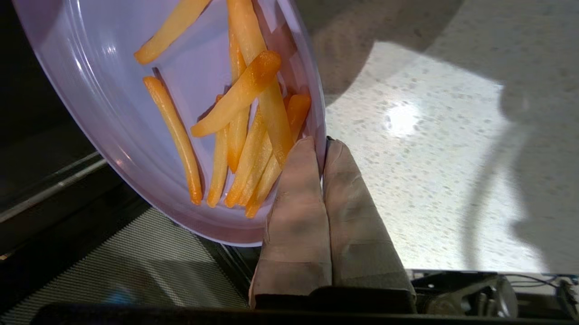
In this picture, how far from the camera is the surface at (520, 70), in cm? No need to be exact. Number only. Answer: 15
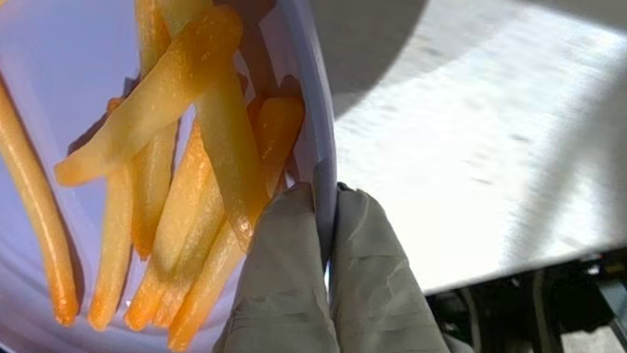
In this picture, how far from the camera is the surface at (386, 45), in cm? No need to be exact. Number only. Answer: 21
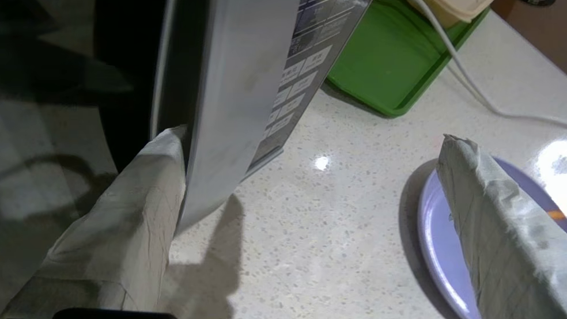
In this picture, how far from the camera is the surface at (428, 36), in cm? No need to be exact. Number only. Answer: 50
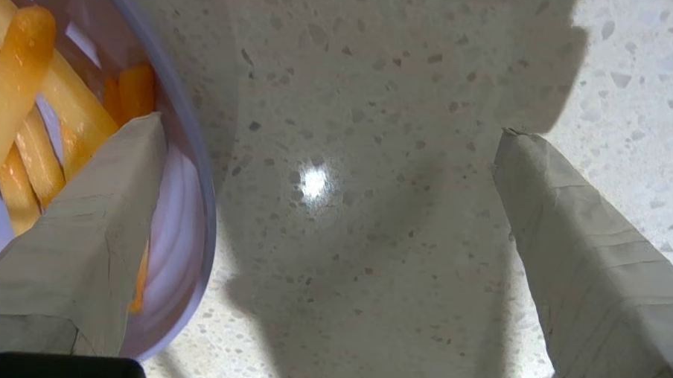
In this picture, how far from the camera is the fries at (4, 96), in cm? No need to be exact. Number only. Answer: 11
